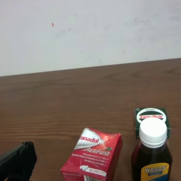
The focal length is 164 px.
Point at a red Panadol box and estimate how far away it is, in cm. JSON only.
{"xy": [93, 156], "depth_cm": 24.7}
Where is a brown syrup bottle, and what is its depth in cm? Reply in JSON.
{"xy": [152, 153], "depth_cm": 18.4}
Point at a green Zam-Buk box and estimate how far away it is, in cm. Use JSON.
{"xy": [152, 112], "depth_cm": 32.8}
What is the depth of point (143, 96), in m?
0.424
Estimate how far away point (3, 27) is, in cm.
55.1
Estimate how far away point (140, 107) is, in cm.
38.5
